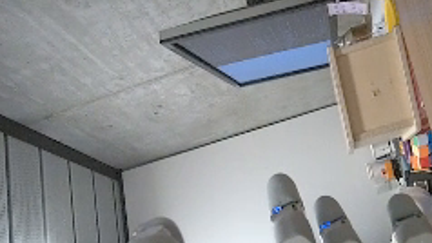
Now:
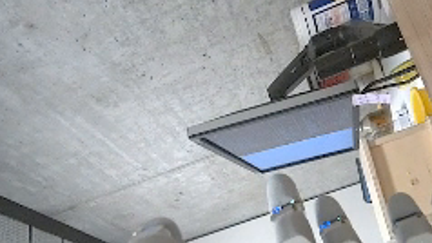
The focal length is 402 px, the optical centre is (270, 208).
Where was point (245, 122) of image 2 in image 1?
[220, 27]
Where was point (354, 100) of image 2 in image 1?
[331, 9]
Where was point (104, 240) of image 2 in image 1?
[84, 152]
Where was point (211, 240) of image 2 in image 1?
[194, 156]
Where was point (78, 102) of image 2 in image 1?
[46, 1]
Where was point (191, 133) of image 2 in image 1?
[163, 37]
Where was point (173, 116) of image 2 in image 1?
[149, 22]
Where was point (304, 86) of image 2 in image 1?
out of view
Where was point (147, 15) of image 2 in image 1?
out of view
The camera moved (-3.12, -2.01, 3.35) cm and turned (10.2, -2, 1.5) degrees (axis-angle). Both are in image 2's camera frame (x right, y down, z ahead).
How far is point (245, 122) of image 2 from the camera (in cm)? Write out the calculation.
Match in image 1: (220, 27)
Lens distortion: small, but non-square pixels can throw off triangulation
Depth ≈ 84.9 cm
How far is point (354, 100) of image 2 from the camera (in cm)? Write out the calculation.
Match in image 1: (331, 9)
Lens distortion: small, but non-square pixels can throw off triangulation
Depth ≈ 85.1 cm
